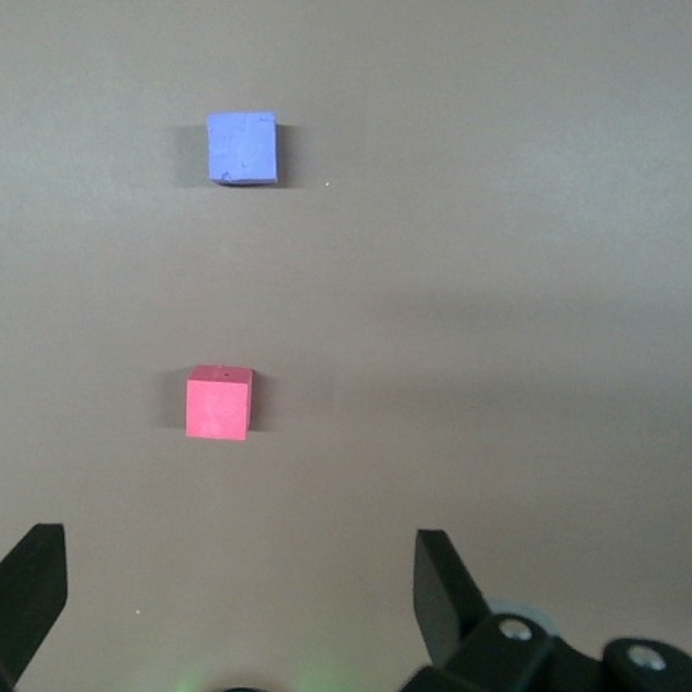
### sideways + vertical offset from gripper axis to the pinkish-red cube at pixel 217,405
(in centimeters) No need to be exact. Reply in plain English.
The in-plane displacement from the gripper axis to the pinkish-red cube at pixel 217,405 amounts to 5 cm to the left and 4 cm down.

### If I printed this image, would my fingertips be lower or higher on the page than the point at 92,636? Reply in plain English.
The fingertips are higher in the image.

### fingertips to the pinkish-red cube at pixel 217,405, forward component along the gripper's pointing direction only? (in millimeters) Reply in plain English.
Along the tool axis, the pinkish-red cube at pixel 217,405 sits beyond the tool tip by 414 mm.

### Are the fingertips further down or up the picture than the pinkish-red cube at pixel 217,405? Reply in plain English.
The fingertips are further down in the picture.

